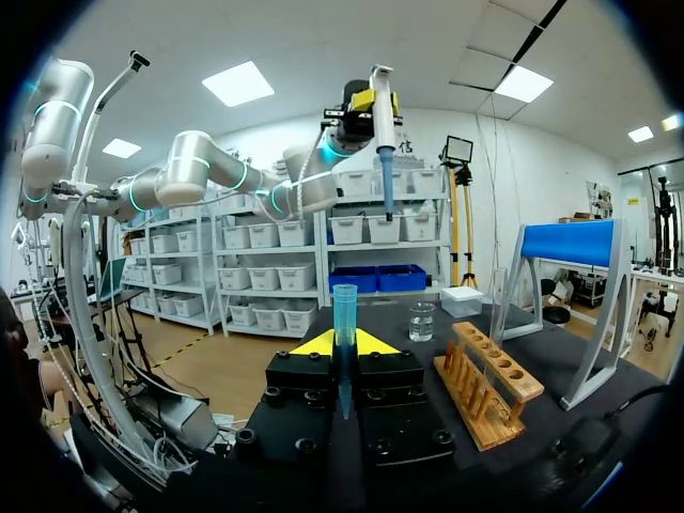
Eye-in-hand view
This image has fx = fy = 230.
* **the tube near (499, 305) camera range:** 232 millimeters
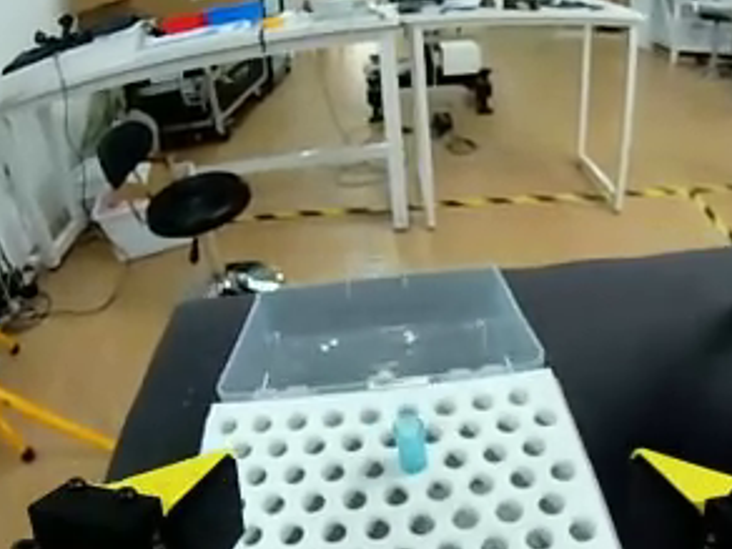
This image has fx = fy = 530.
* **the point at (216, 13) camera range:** 1614 millimeters
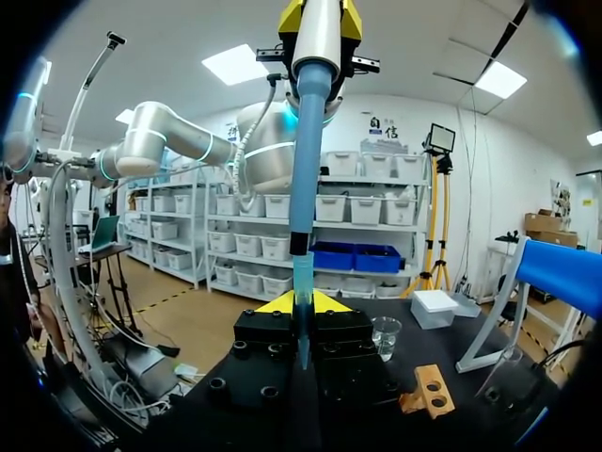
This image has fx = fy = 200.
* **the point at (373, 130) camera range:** 2156 millimeters
